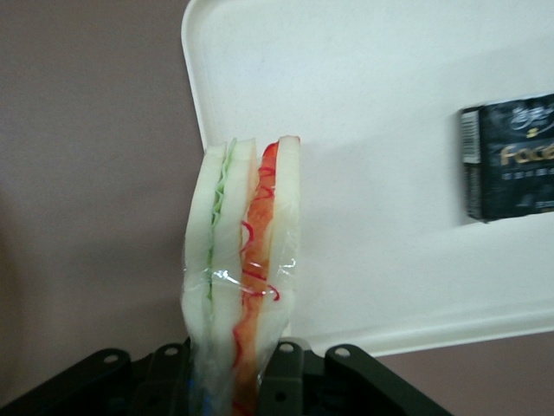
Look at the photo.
<question>Given the spot at column 166, row 321 and the spot at column 496, row 190, return the one closer to the camera.</question>
<answer>spot at column 496, row 190</answer>
<question>Is the spot at column 389, row 389 nearer to the camera than the spot at column 447, row 308, or the other way round?</question>
<answer>spot at column 389, row 389</answer>
<question>Which sits further from the lens, the spot at column 263, row 144 or the spot at column 241, row 183?</question>
<answer>spot at column 263, row 144</answer>
<question>Say the depth of the spot at column 257, row 308. Give it in cm. Leave out the unit.</question>
<answer>12</answer>
